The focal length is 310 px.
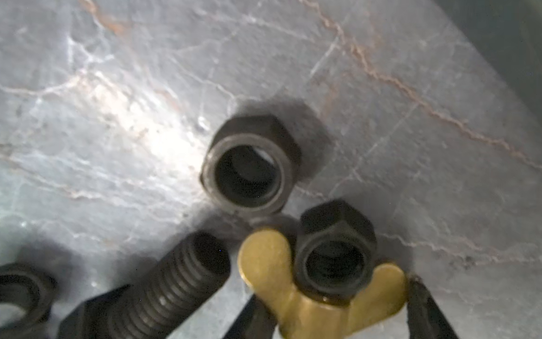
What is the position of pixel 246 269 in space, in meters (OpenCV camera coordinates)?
(-0.006, 0.025, 0.093)

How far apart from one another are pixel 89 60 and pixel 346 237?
7.3cm

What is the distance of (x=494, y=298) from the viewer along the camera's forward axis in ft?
0.31

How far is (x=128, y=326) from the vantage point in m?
0.09

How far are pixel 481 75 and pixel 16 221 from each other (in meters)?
0.13

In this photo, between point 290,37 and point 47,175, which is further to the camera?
point 47,175

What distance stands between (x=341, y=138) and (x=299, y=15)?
3.0 centimetres

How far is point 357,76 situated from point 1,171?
0.308ft

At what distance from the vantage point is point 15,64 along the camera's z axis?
8.3 cm

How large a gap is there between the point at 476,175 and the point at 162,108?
8.5 centimetres

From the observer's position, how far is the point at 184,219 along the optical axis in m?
0.10

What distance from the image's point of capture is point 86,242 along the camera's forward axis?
0.335 feet

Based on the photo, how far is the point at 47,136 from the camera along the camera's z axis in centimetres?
9.0

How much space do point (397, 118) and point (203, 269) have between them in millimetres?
60

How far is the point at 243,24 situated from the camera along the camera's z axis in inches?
2.82

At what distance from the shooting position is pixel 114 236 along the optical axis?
100 millimetres

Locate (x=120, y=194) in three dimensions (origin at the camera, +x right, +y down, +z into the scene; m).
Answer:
(-0.039, 0.005, 0.094)

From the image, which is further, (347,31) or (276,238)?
(276,238)

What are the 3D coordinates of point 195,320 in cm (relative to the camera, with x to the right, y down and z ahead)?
(-2.2, 4.3, 11.0)

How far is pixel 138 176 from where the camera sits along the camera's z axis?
0.300ft
